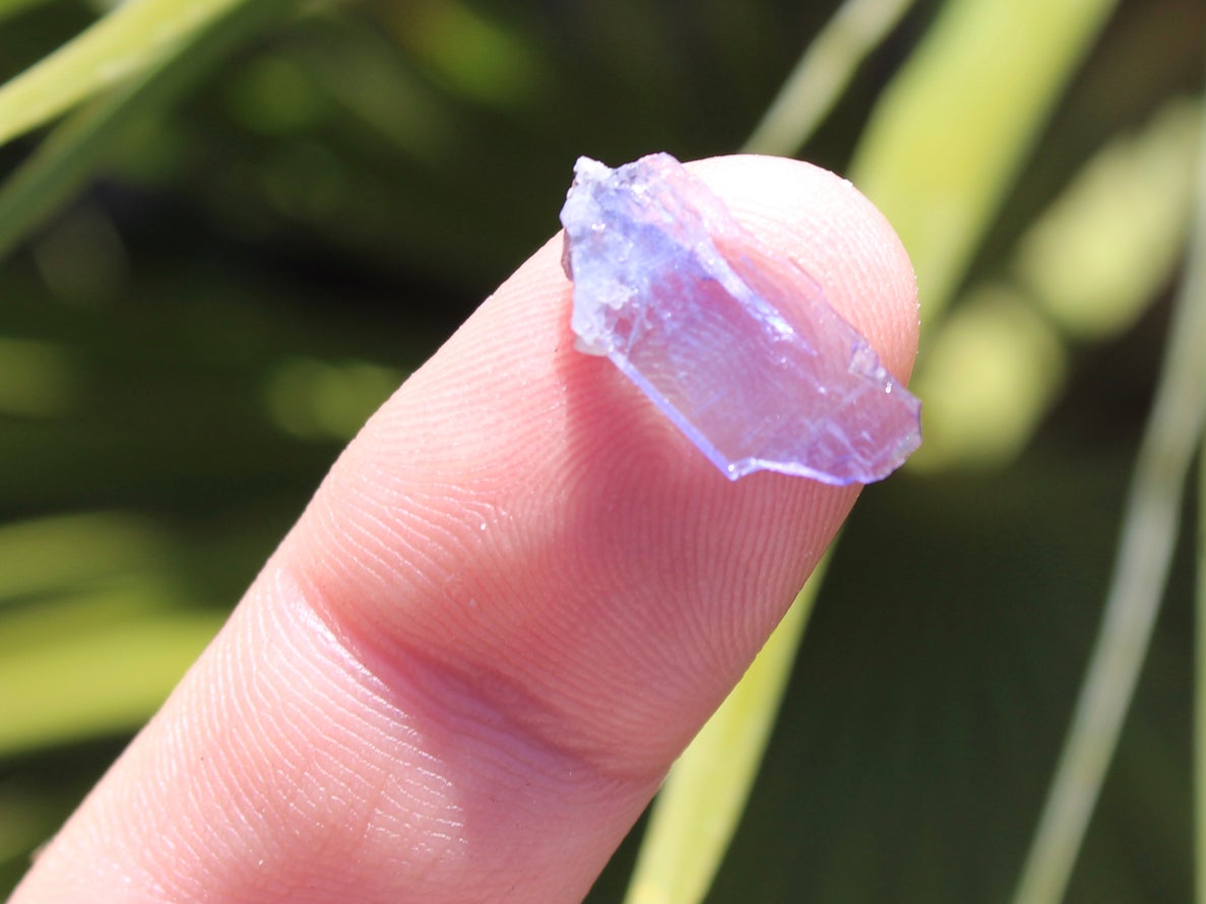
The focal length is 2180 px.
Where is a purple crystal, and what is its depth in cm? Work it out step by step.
Location: (725, 329)
Endpoints: (570, 194), (890, 473)
Size in the image = √((890 − 570)² + (473 − 194)²) = 425 px
Physical size ≈ 1.5 cm
Distance from the camera = focal length × physical size ÷ size in the image = 2180 × 1.5 ÷ 425 = 7.7 cm
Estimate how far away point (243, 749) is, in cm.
7.9
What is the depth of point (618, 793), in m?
0.081
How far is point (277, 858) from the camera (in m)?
0.079
